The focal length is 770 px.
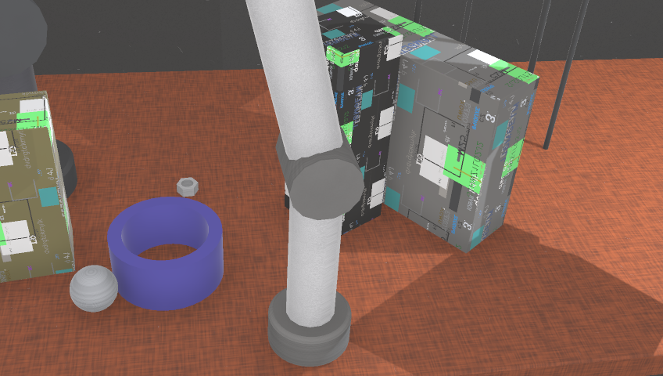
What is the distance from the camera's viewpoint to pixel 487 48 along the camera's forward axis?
4.171 ft

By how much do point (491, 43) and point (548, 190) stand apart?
482 mm

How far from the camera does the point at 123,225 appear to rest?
2.255ft

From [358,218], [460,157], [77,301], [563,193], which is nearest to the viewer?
[77,301]

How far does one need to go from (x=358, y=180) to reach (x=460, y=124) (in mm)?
197

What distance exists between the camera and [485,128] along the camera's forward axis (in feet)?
2.215

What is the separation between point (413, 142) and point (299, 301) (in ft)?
0.712

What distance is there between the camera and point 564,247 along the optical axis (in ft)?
2.536

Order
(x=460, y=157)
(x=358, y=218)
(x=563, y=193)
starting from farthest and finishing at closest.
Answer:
1. (x=563, y=193)
2. (x=358, y=218)
3. (x=460, y=157)

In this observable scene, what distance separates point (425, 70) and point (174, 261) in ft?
0.911

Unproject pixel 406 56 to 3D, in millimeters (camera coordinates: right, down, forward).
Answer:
(69, -121, 707)

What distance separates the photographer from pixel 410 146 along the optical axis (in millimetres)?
749

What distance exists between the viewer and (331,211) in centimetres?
54.1

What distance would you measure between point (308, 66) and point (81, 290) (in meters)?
0.300

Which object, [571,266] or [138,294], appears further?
[571,266]

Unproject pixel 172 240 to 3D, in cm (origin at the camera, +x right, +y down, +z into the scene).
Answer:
(-15.3, 5.1, 74.1)

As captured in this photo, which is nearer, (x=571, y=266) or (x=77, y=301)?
(x=77, y=301)

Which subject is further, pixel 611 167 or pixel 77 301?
pixel 611 167

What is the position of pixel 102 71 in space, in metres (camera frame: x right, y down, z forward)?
(-0.350, -0.178, 1.183)

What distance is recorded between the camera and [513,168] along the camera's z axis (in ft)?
2.443

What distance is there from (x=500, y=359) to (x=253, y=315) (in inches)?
8.46

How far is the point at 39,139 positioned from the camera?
0.616 metres

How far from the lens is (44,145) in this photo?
2.035 feet
